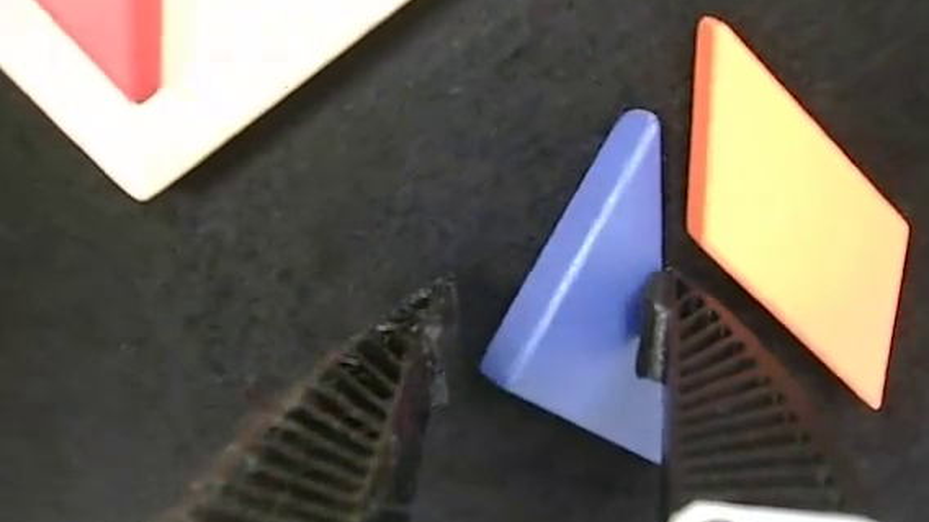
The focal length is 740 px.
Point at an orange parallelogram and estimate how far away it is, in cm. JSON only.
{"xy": [795, 211], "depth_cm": 11.8}
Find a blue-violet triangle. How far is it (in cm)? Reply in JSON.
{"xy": [591, 293], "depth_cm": 12.0}
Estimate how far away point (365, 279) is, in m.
0.122
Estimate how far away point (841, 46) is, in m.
0.114
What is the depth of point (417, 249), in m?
0.120
